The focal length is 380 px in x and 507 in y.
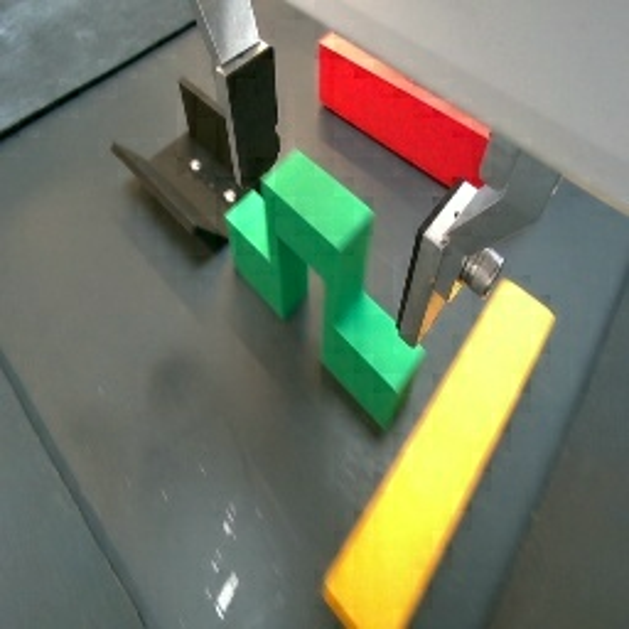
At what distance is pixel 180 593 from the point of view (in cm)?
22.1

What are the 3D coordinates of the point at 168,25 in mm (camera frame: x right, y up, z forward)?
(-183, 284, 498)

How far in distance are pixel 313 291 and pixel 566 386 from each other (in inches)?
7.71

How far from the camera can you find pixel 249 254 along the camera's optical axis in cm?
29.4

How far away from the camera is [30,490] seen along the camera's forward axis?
0.234m

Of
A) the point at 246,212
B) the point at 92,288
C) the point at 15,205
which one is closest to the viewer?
the point at 246,212

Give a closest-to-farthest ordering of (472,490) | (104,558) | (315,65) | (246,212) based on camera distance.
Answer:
(104,558), (472,490), (246,212), (315,65)

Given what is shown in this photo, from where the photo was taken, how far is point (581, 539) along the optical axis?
205 mm

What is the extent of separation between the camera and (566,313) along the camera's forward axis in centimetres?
30.5

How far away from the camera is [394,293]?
316 mm

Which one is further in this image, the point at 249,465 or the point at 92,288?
the point at 92,288

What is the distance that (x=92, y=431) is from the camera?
26.5cm

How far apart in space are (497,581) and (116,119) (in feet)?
1.564

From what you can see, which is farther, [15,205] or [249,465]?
[15,205]

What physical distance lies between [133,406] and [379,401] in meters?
0.173

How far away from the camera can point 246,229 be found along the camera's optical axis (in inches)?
11.29

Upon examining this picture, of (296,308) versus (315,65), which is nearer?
(296,308)

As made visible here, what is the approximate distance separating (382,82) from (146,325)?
0.271 m

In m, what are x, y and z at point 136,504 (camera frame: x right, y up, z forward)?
(-0.109, -0.092, 0.243)

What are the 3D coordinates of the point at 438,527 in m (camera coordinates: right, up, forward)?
(0.069, -0.085, 0.202)

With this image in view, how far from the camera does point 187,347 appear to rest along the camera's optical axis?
29.4cm

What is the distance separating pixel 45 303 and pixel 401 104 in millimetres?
341

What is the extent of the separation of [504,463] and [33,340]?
35.5 centimetres
